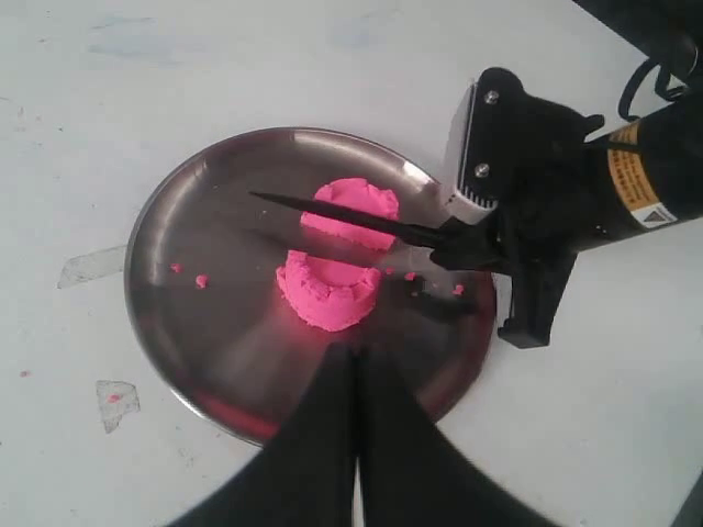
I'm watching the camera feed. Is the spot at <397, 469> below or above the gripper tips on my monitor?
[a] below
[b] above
a
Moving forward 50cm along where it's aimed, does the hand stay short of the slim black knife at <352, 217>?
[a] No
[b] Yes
a
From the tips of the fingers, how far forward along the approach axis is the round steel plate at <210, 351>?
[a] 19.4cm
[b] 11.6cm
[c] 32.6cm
a
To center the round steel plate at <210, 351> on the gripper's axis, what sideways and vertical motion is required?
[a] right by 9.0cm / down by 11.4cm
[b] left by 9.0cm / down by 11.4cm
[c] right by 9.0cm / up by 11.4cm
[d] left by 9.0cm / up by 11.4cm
b
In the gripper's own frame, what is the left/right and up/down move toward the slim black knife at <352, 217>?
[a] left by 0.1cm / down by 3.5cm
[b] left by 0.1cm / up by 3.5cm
a
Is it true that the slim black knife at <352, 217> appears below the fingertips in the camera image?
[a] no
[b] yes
a
